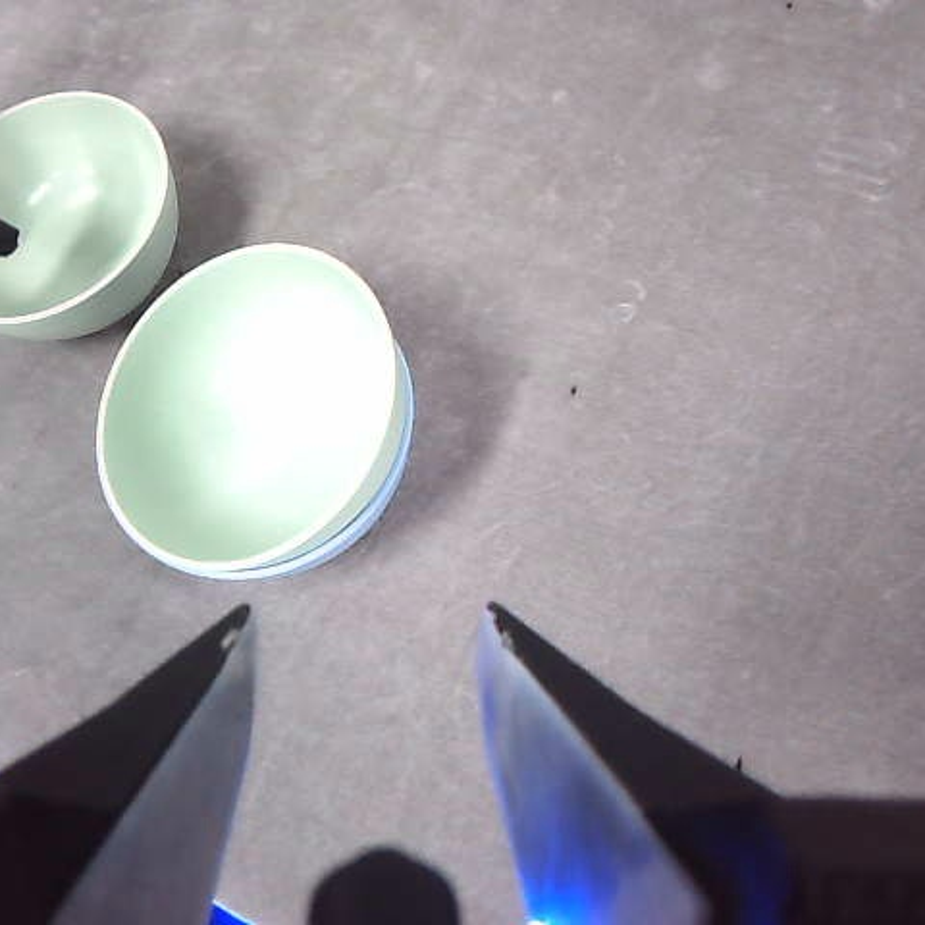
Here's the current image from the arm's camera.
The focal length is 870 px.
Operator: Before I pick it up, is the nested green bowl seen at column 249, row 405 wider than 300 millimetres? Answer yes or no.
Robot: No.
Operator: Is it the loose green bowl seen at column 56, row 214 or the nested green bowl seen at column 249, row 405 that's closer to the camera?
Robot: The nested green bowl is the nearer one.
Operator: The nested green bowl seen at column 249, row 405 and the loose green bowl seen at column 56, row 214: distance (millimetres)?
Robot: Somewhere around 174 millimetres.
